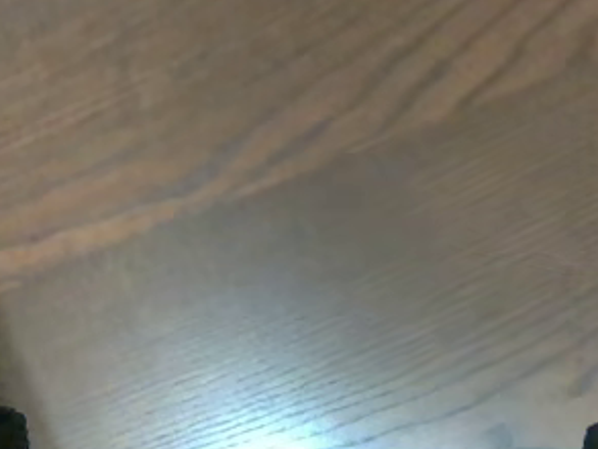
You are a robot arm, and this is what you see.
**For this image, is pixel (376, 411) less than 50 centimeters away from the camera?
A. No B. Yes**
B

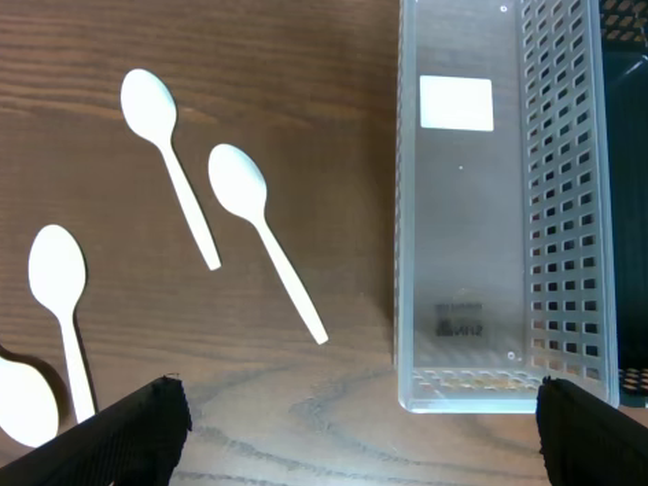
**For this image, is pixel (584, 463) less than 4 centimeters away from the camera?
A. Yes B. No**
B

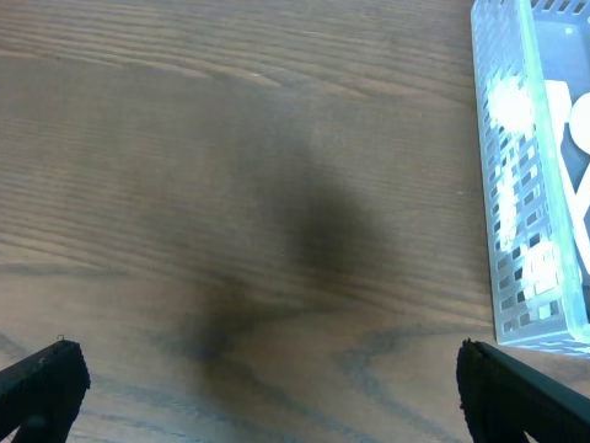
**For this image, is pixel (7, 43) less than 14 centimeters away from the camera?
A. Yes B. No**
B

